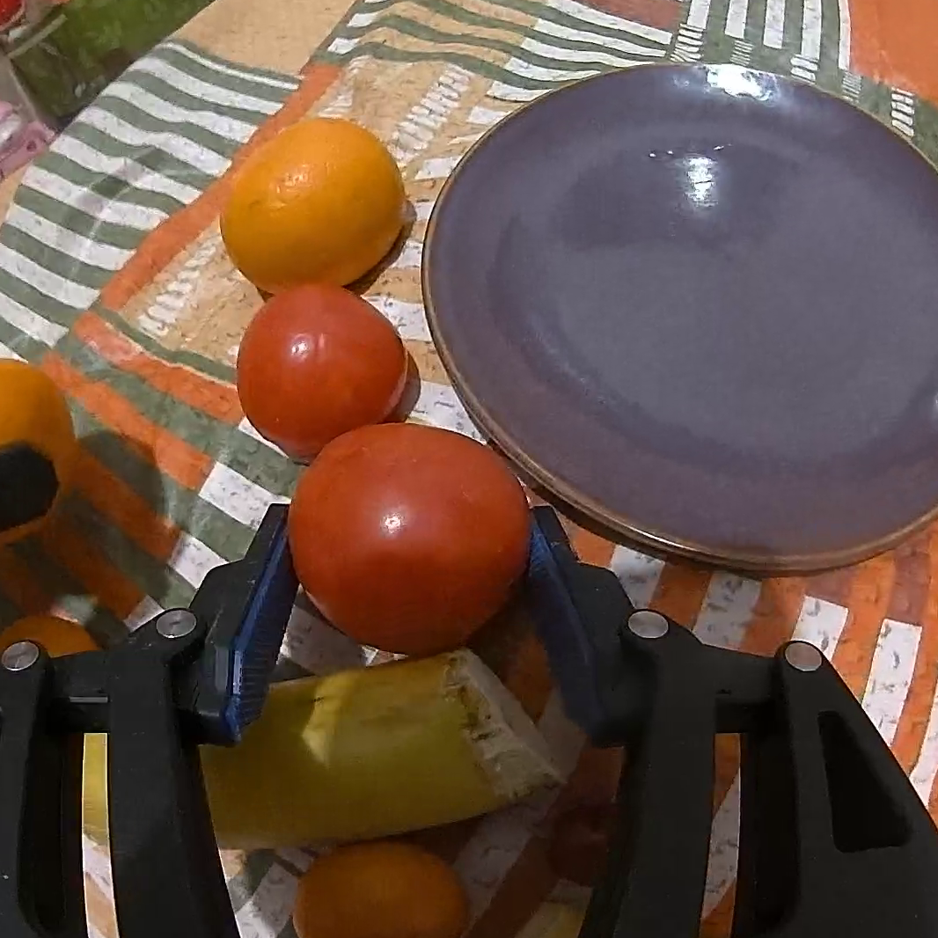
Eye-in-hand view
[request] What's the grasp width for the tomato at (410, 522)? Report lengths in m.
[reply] Approx. 0.045m.
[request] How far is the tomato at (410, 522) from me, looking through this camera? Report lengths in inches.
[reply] Approx. 3.5in.
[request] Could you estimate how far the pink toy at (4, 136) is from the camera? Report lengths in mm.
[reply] Approx. 601mm.
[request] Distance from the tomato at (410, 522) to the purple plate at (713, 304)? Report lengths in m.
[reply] Approx. 0.110m.
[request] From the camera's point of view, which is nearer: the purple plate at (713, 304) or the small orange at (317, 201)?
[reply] The purple plate.
